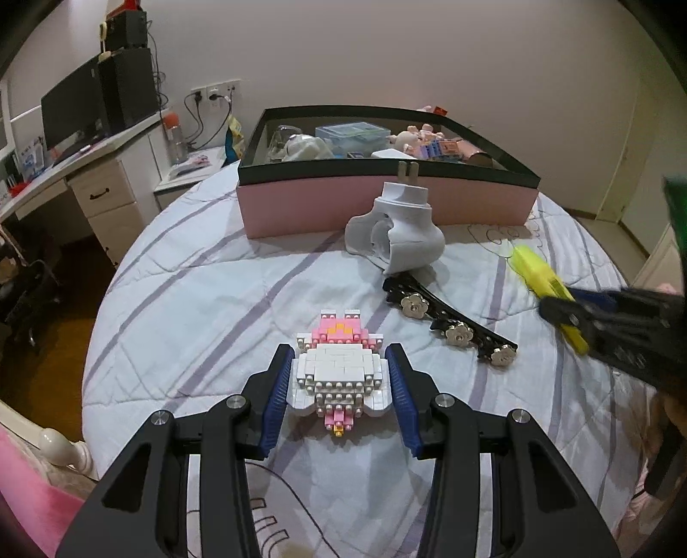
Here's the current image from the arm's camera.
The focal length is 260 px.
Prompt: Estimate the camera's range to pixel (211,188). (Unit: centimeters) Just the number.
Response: 25.4

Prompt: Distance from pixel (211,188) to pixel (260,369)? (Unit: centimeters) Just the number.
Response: 21.9

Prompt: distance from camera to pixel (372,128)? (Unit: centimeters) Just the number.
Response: 30.3

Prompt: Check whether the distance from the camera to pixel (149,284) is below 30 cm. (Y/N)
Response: Y.

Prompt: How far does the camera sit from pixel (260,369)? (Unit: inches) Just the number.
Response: 4.8

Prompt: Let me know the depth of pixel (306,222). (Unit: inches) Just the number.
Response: 7.6

